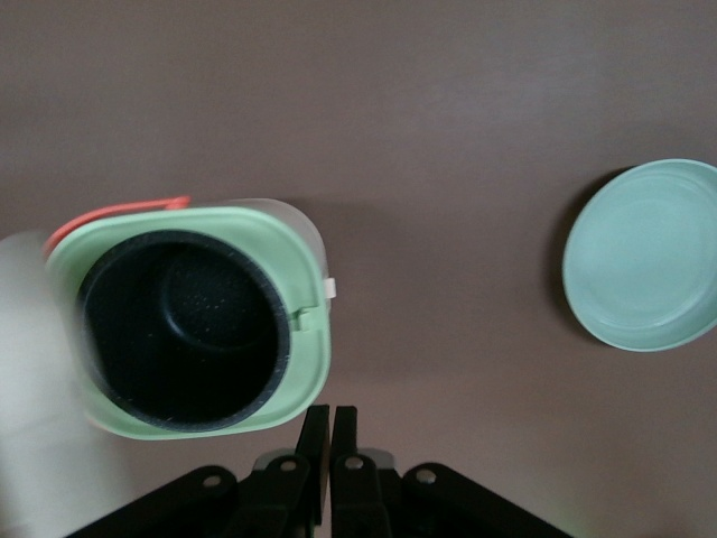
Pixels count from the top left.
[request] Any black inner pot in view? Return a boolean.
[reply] True
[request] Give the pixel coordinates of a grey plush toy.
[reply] This image doesn't seem to have a grey plush toy in it.
